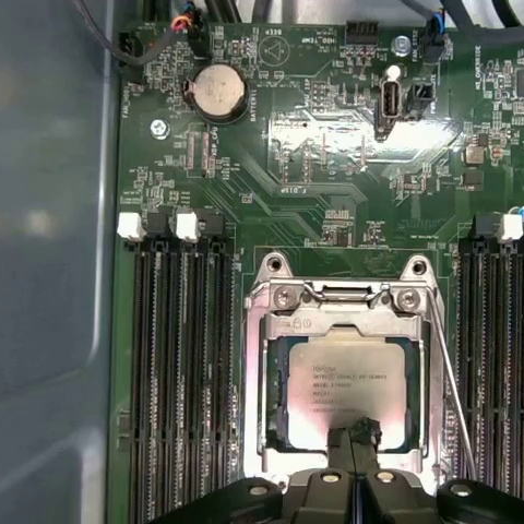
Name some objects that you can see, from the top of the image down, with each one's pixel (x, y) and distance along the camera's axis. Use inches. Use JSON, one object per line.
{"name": "silver screw", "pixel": [402, 45], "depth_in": 6.7}
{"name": "silver screw", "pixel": [159, 129], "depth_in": 6.7}
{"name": "black RAM slot", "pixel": [194, 261], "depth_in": 6.4}
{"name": "black RAM slot", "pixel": [143, 265], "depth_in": 6.5}
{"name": "black RAM slot", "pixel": [465, 290], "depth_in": 6.6}
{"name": "silver screw", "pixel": [285, 297], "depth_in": 6.5}
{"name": "silver screw", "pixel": [408, 299], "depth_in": 6.5}
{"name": "black RAM slot", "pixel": [219, 340], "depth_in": 6.5}
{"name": "silver CPU processor", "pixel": [322, 355], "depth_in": 6.3}
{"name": "silver screw", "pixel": [460, 490], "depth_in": 4.0}

